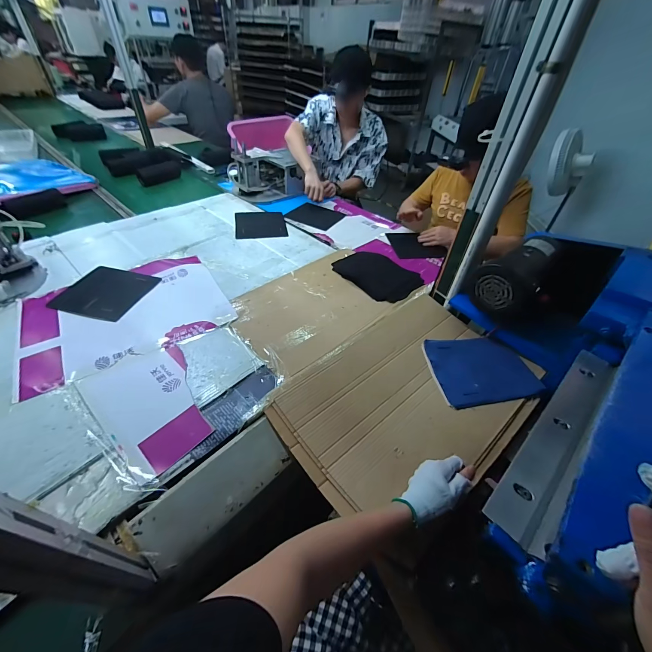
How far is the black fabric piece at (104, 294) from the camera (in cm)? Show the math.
Edge pixels: (47, 305), (161, 278)
True span ≈ 33.4 cm
Span in the image = √((161 − 47)² + (305 − 278)²) = 117 px
Focal length ≈ 300 px
Depth = focal length × true span / span in the image = 300 × 33.4 / 117 = 85.6 cm
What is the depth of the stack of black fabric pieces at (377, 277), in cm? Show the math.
Edge pixels: (338, 260), (408, 296)
True span ≈ 25.5 cm
Span in the image = √((408 − 338)² + (296 − 260)²) = 79 px
Depth = focal length × true span / span in the image = 300 × 25.5 / 79 = 96.8 cm
